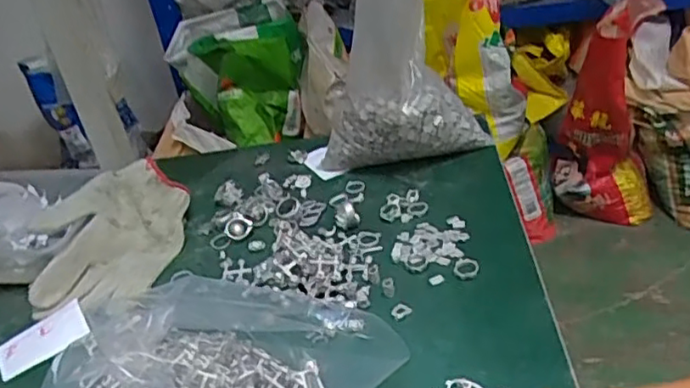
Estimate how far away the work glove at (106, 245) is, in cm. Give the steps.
Edges: (30, 285), (184, 240)
Physical size ~ 16.0 cm
Size in the image = sqrt((184 - 30)**2 + (285 - 240)**2) = 160 px
Focal length ~ 640 px
Distance = focal length * physical size / size in the image = 640 * 16.0 / 160 = 64.0 cm
